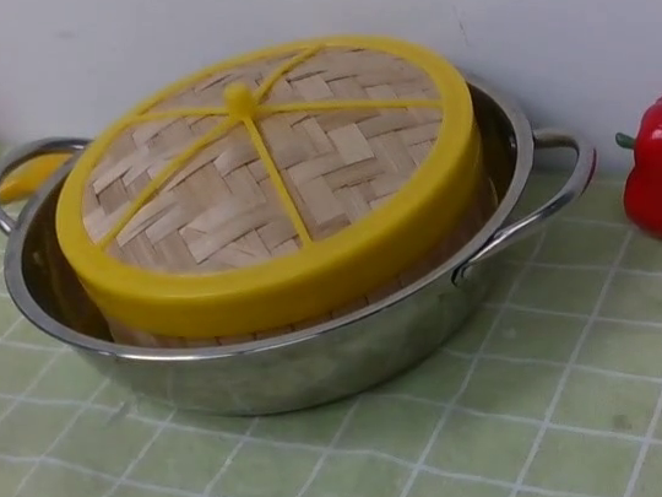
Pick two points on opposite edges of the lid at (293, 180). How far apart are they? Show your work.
True span ≈ 21.0 cm
Edge pixels: (72, 266), (473, 111)
Span in pixels = √((473 - 72)² + (266 - 111)²) = 430 px
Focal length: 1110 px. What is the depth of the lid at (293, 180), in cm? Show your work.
Distance from the camera = focal length × true span / span in pixels = 1110 × 21.0 / 430 = 54.2 cm
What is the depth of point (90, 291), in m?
0.543
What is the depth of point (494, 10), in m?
0.621
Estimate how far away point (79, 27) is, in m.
0.738
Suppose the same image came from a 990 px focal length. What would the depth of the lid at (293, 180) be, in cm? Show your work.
Distance from the camera = focal length × true span / span in pixels = 990 × 21.0 / 430 = 48.3 cm
